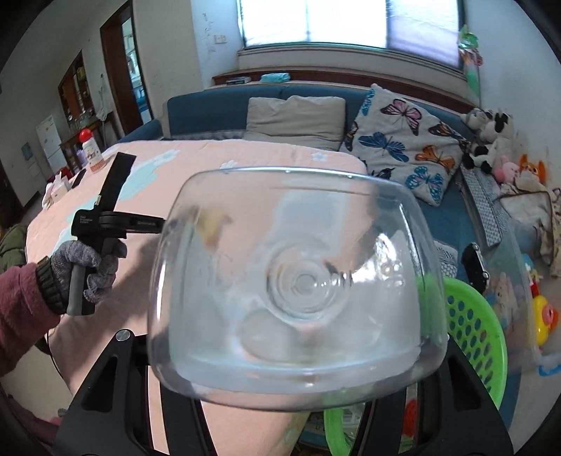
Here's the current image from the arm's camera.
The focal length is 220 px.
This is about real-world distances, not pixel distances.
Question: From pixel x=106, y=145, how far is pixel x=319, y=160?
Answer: 10.1 feet

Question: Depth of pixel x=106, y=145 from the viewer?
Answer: 6.7 feet

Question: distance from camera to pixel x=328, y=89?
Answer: 3.3 feet

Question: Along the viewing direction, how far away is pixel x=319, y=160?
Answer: 1.5 feet

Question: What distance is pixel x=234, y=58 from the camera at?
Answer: 5.1 feet

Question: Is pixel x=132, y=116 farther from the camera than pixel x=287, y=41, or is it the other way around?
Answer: Pixel x=132, y=116

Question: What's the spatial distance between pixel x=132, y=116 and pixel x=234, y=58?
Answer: 5.2 feet

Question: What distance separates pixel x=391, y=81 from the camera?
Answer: 3.3 feet

